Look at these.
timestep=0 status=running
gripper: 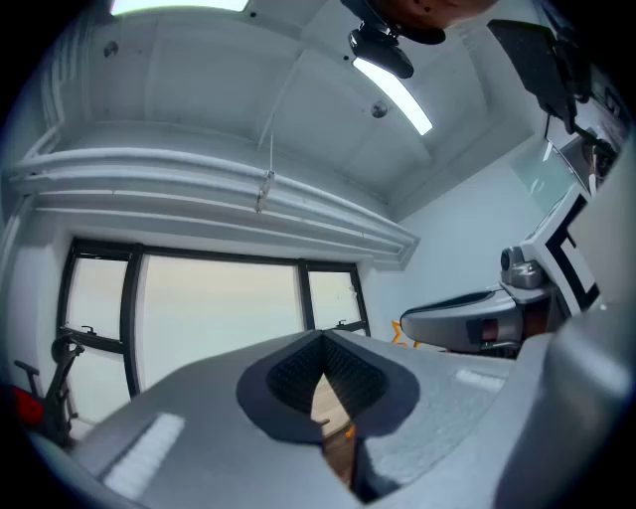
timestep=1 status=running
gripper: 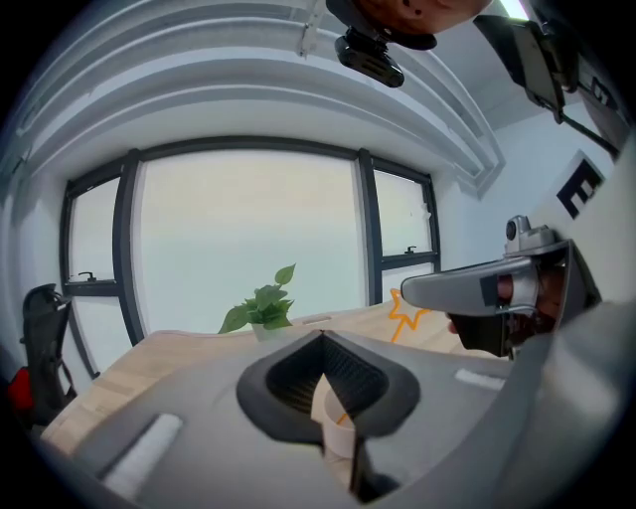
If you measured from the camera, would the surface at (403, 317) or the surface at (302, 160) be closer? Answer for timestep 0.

the surface at (403, 317)

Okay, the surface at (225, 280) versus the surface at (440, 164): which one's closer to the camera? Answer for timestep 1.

the surface at (225, 280)

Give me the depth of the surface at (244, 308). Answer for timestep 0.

1.25 m

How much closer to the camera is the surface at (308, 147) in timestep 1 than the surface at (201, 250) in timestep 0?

0.29 m

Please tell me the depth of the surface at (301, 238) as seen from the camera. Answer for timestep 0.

1.51 m

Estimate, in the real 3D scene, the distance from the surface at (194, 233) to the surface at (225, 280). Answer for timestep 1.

0.32 m

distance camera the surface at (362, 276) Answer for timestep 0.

2.03 m

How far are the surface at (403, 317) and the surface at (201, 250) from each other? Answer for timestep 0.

1.54 m

